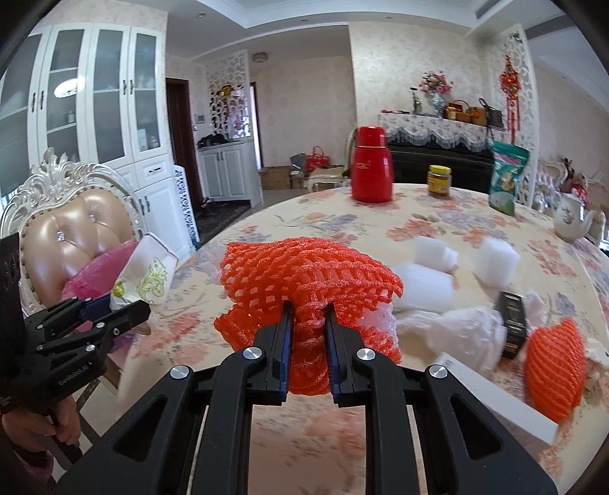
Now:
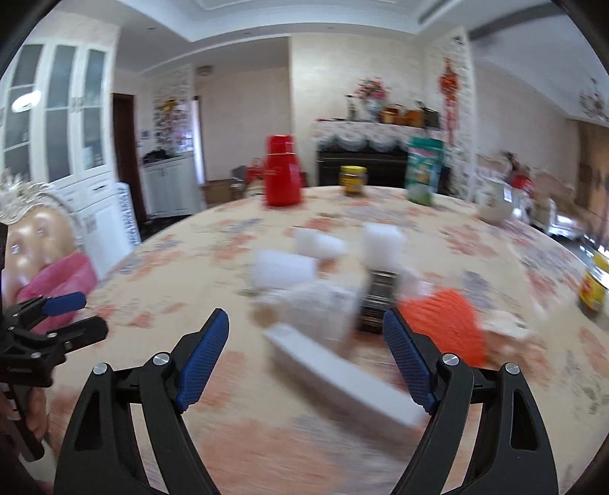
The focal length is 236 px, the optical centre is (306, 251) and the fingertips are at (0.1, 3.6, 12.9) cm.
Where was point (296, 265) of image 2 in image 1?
[437, 283]
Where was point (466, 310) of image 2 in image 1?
[578, 338]
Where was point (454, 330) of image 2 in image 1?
[575, 358]
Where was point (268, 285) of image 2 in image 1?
[411, 305]
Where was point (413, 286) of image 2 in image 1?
[538, 311]
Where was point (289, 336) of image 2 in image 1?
[455, 368]
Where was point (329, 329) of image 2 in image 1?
[485, 358]
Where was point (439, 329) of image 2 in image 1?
[568, 358]
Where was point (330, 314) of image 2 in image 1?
[488, 343]
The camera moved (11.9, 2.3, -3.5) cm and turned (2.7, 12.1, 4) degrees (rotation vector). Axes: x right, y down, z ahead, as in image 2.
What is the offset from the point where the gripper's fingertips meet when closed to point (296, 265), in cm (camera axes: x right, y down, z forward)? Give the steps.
In image 1: (437, 283)
Lens distortion: too large to triangulate
Depth by eye: about 30.7 cm
Right of the camera = (x - centre x) * depth / focal length = (296 - 306) * 30.7 / 236 = -1.3 cm
Down from the camera = (y - centre y) * depth / focal length = (265 - 251) * 30.7 / 236 = 1.8 cm
From the fingertips = (right, down, depth) - fingertips = (-1.3, 1.8, 30.7) - (0.1, 3.6, 12.9) = (-1.4, -1.8, 17.8) cm
Between the fingers? no
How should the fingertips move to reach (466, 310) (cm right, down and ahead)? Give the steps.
In image 1: (578, 338)
Lens distortion: too large to triangulate
Depth by eye: about 19.2 cm
Right of the camera: about 16.1 cm
Down from the camera: about 5.9 cm
From the fingertips = (right, down, depth) - fingertips = (16.1, 5.9, 19.2) - (0.1, 3.6, 12.9) = (16.0, 2.3, 6.3) cm
Between the fingers? no
